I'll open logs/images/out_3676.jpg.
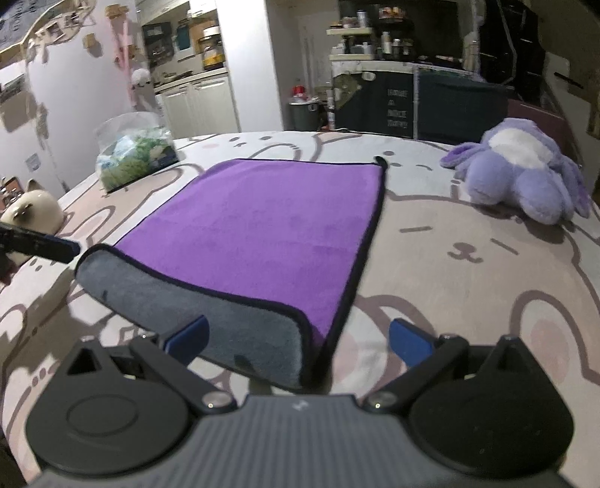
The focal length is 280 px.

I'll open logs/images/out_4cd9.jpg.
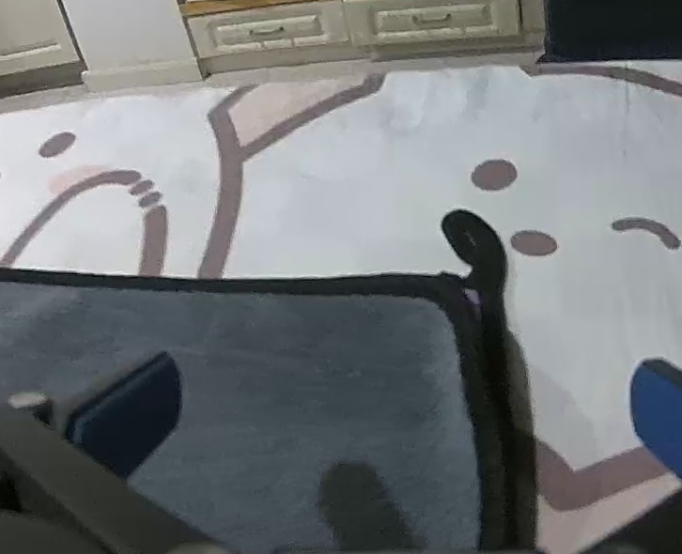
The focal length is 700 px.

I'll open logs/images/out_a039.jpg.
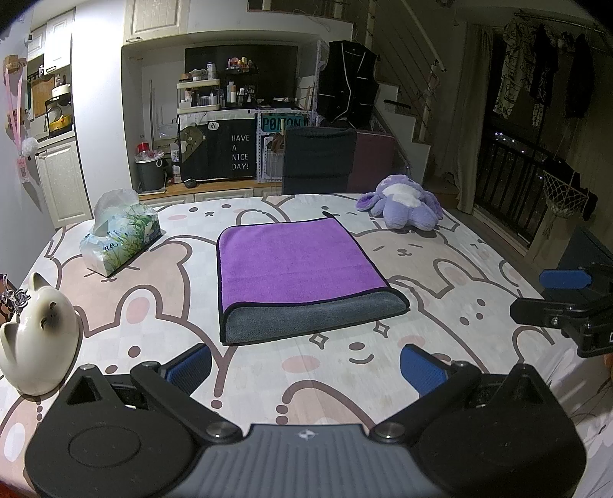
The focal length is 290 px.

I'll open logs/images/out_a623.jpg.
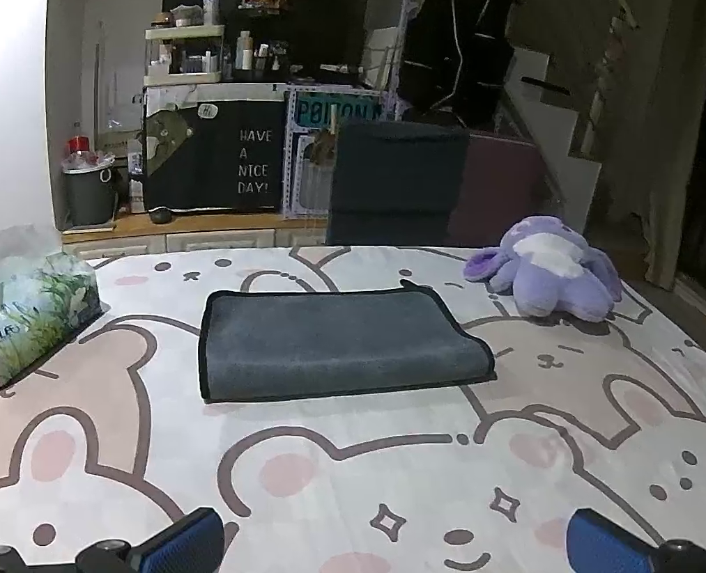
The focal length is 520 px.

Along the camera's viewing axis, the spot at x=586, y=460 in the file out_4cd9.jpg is nineteen centimetres out.
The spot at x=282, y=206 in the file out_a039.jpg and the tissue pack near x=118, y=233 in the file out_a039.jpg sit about forty-two centimetres from each other.
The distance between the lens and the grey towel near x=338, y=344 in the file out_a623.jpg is fifty-five centimetres.
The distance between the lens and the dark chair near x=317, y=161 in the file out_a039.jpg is one hundred thirty-five centimetres.
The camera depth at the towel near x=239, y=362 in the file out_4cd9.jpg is twenty-four centimetres.
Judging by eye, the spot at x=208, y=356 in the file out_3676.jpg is eighteen centimetres from the camera.
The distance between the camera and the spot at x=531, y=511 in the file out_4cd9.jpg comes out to eighteen centimetres.
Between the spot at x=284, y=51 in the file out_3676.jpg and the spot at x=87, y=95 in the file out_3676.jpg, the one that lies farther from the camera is the spot at x=284, y=51 in the file out_3676.jpg.
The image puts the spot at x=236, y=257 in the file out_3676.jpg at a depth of twenty-six centimetres.
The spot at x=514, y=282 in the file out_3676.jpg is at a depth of twenty centimetres.
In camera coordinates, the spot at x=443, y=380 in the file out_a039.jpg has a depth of ten centimetres.
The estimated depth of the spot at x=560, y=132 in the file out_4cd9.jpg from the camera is thirty centimetres.
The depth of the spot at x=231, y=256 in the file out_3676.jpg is twenty-six centimetres.
